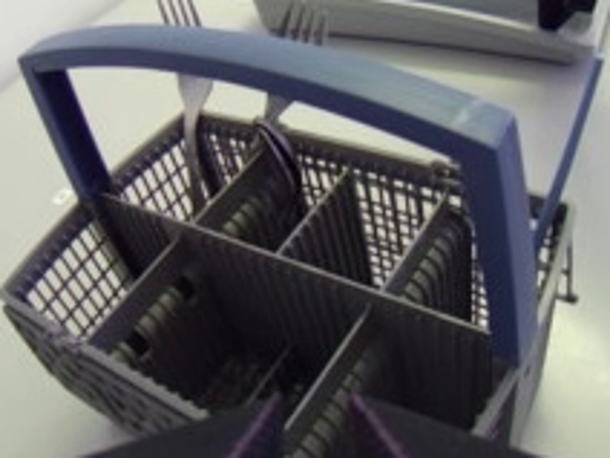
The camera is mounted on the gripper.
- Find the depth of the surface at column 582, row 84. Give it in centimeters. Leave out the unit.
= 50.0
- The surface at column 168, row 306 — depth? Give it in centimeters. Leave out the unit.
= 29.4
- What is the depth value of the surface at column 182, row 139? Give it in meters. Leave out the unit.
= 0.349
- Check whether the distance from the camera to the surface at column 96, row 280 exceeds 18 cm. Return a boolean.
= true
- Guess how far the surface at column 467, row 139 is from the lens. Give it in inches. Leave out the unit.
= 6.0
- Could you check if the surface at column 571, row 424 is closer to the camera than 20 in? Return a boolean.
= true
